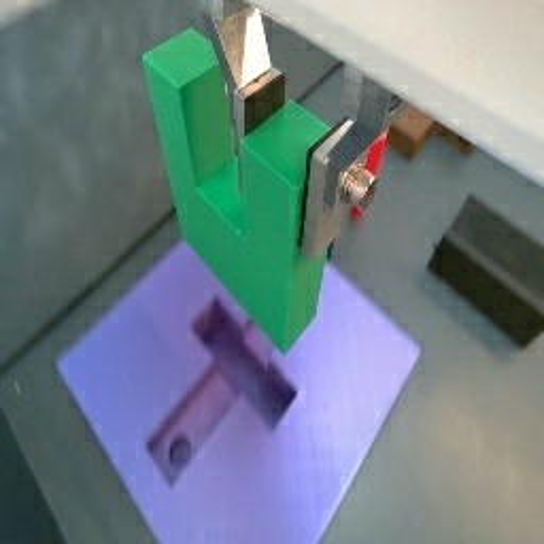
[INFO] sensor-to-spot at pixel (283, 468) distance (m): 0.255
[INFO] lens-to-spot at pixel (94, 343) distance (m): 0.295
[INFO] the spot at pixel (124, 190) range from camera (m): 0.389
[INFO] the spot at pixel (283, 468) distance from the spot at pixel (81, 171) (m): 0.310
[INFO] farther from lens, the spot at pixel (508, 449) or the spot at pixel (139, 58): spot at pixel (139, 58)
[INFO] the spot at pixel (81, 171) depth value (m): 0.361
